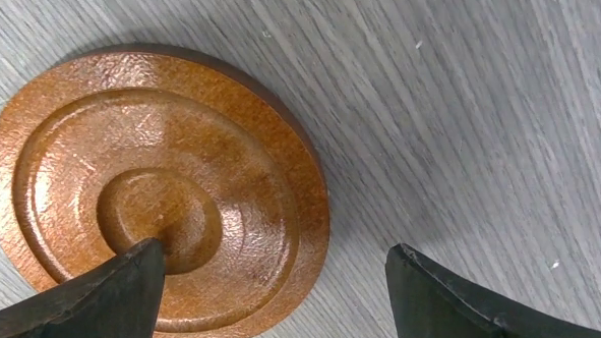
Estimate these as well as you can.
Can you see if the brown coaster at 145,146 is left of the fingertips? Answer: Yes
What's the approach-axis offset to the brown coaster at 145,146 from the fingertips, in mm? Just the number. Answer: 12
